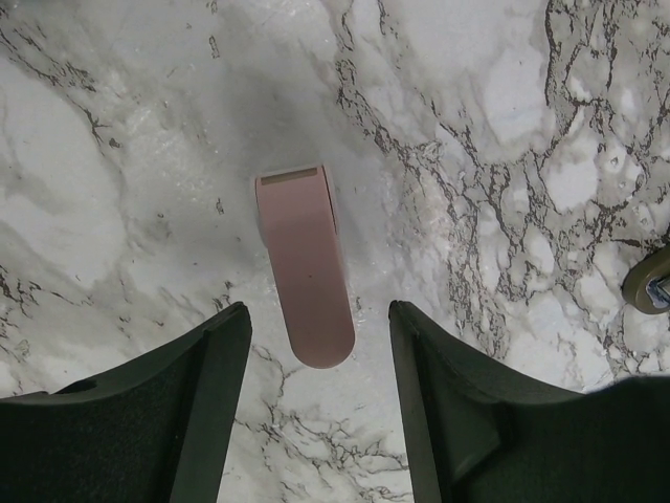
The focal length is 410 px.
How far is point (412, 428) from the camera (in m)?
0.110
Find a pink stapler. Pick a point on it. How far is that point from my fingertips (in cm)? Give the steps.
Where the fingertips would meet: pixel (318, 308), depth ≈ 14.9 cm
Pink stapler: pixel (296, 209), depth ≈ 12.6 cm
Ahead = object depth - fingertip depth = 12.6 - 14.9 = -2.3 cm
Right of the fingertips ≈ -0.6 cm
Down from the fingertips ≈ -3.3 cm
Total distance = √(ahead² + right² + down²) = √((-2.3)² + (-0.6)² + (-3.3)²) = 4.1 cm
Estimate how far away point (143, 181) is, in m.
0.147
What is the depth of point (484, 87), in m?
0.145
